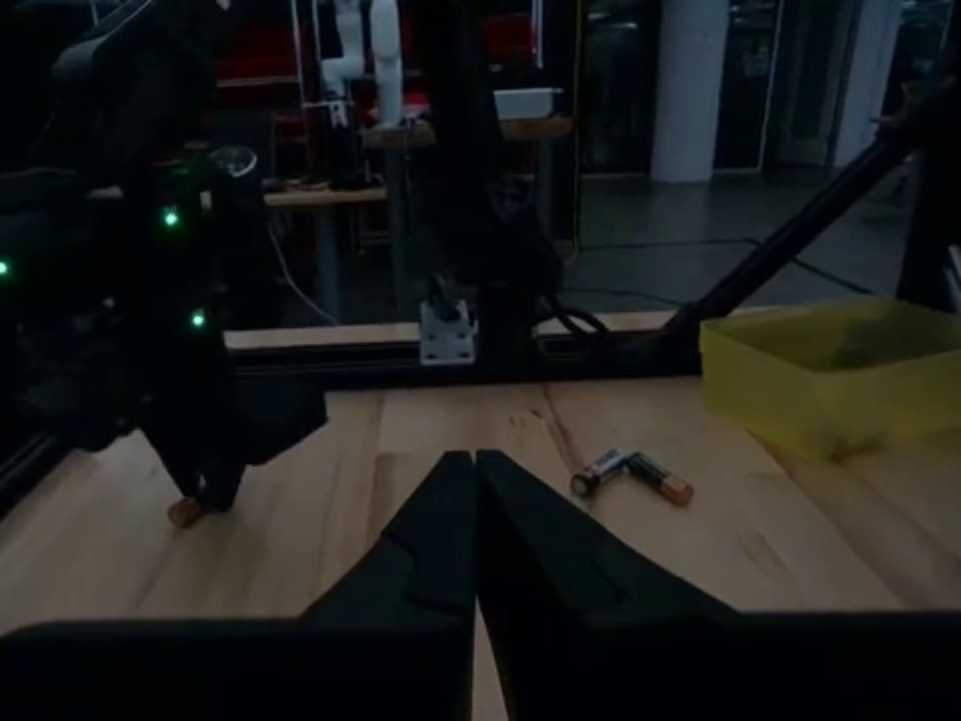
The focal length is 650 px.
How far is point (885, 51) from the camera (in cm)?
465.9
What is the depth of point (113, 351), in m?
0.338
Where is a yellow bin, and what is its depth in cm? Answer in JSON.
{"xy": [845, 377], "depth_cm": 40.8}
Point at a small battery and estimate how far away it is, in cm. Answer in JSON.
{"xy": [649, 473], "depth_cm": 41.5}
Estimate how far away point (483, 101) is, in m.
0.492
